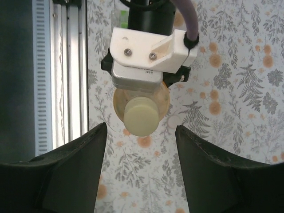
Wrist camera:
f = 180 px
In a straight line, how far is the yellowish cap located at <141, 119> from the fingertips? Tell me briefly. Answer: That's about 1.0 centimetres.
